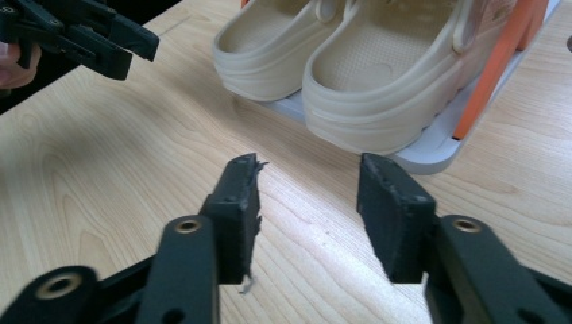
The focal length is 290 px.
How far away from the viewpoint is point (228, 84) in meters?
0.261

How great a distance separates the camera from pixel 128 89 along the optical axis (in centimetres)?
37.3

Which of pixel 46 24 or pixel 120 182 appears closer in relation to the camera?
pixel 46 24

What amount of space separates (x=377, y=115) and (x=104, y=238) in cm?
22.9

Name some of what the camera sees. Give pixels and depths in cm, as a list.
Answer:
- beige clogs [364, 74]: 21.5 cm

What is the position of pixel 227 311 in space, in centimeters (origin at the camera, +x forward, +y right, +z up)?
(17.8, -3.5, -9.1)

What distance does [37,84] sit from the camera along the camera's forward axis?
0.458 meters

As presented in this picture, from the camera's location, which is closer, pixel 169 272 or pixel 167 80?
pixel 169 272

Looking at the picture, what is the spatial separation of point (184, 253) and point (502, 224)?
0.183 m

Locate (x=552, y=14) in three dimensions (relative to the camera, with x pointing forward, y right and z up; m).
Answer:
(0.260, 0.238, 0.131)

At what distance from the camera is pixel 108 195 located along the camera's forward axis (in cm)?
26.6

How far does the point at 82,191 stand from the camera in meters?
0.278

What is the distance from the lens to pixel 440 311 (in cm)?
6.6

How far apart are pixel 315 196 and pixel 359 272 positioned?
6.0 cm

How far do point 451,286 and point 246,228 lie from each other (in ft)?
0.165

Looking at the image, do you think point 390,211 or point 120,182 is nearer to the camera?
point 390,211

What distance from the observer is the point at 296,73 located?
0.255 meters

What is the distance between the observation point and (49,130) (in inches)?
14.23
